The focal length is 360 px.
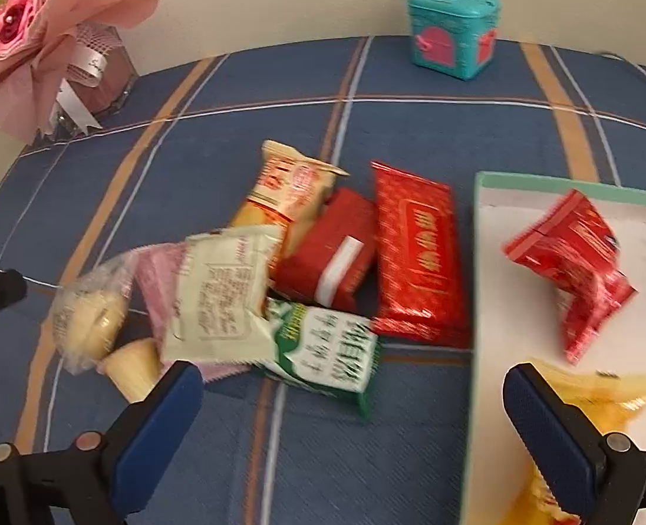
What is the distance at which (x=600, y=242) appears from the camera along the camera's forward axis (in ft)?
0.499

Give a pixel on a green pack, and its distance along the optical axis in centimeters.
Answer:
(329,353), 18.1 centimeters

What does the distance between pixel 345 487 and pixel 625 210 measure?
26.4cm

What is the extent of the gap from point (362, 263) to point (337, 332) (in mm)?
44

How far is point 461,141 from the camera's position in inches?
10.44

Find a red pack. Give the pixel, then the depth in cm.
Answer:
(577, 264), 14.9 cm

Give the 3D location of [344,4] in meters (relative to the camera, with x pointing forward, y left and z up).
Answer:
(0.367, -0.021, 0.320)

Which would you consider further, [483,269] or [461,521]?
[483,269]

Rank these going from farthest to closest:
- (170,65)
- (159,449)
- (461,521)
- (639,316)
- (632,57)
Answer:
(170,65) → (632,57) → (639,316) → (461,521) → (159,449)

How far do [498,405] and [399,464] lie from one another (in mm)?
62

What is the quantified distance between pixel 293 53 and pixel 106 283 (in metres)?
0.354

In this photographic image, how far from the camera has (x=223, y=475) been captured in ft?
0.590

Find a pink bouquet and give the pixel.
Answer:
(32,20)

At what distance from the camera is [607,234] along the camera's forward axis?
15.4 centimetres

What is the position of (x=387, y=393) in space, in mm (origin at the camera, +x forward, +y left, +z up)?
(188, -35, -72)

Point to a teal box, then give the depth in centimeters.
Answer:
[453,29], 27.0 centimeters

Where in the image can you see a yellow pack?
(613, 405)

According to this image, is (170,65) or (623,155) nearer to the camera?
(623,155)

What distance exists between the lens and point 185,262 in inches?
8.03

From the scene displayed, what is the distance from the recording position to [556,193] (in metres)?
0.206

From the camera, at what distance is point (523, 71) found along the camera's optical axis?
307mm

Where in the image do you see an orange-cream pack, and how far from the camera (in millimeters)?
[288,188], 227 millimeters

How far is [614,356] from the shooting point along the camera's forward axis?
0.161m
